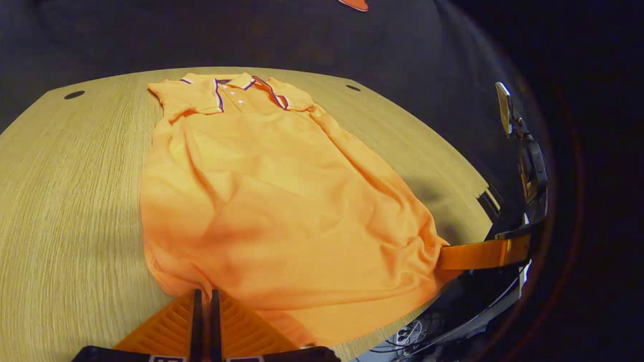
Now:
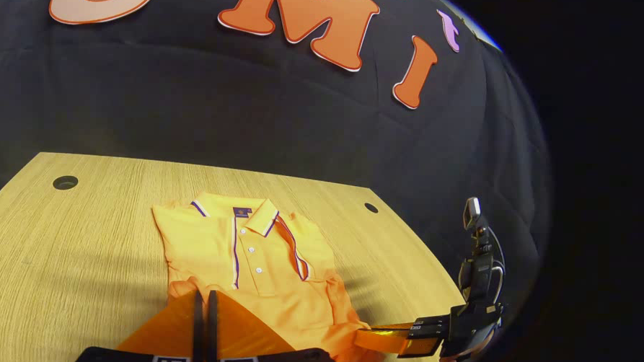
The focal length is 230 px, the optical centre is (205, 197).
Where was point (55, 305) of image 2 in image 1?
[72, 147]
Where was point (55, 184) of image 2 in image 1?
[65, 97]
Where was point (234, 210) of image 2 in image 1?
[216, 81]
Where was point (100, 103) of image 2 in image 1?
[94, 38]
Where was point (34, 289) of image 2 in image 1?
[54, 145]
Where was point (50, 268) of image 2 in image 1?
[68, 132]
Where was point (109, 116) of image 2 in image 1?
[103, 46]
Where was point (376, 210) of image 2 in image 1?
[358, 89]
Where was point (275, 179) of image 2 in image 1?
[254, 71]
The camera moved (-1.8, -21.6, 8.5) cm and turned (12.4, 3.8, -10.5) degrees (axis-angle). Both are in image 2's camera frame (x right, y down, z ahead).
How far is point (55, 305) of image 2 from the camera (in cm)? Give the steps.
In image 1: (72, 147)
Lens distortion: too large to triangulate
Depth ≈ 21.9 cm
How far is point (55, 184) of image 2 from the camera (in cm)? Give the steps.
In image 1: (65, 97)
Lens distortion: too large to triangulate
Depth ≈ 42.5 cm
